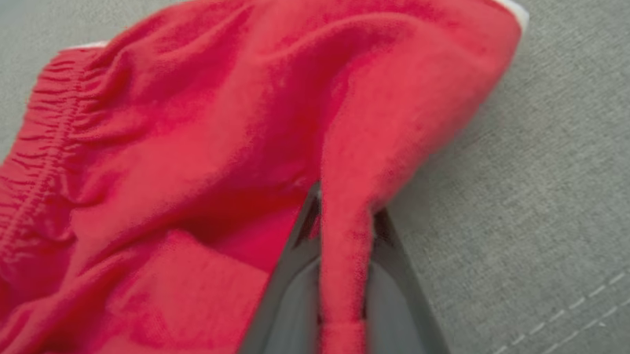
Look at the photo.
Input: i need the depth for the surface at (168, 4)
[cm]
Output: 21.8cm.
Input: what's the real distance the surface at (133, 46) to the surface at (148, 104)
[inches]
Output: 0.7in.
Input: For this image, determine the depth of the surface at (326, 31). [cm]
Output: 8.8cm.
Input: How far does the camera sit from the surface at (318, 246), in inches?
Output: 3.0in.
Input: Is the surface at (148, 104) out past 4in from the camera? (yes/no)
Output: Yes.
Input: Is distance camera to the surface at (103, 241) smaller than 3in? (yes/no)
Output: No.
